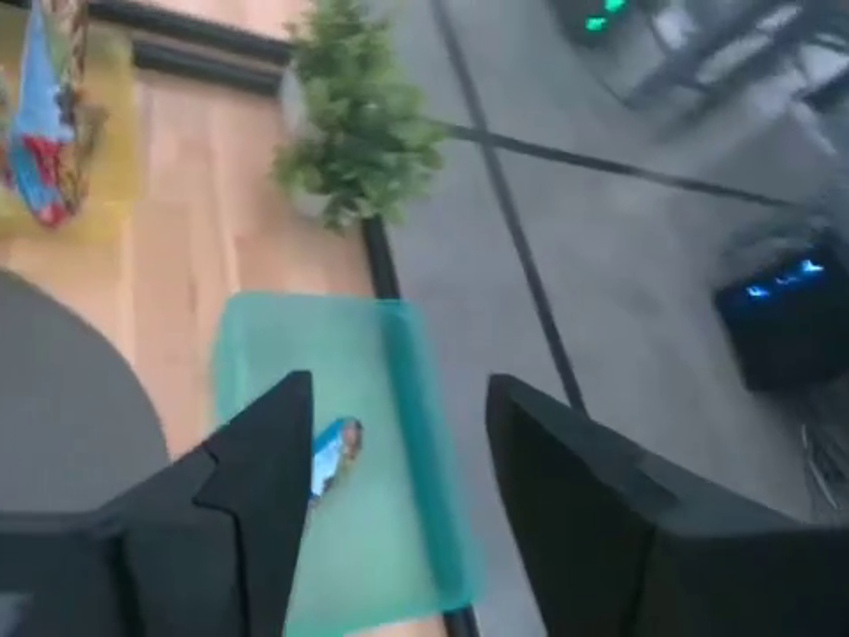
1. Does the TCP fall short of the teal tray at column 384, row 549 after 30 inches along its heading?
No.
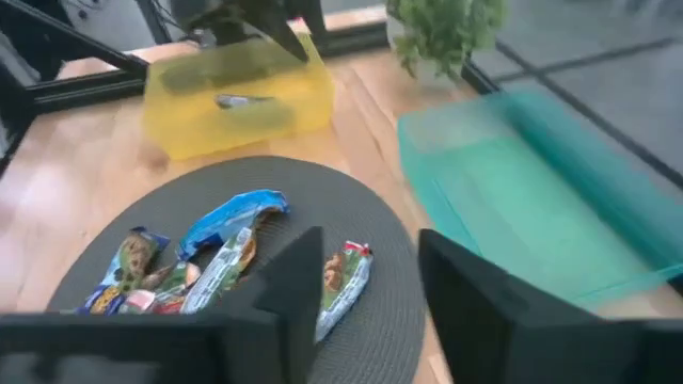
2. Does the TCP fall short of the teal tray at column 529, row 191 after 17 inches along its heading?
No.
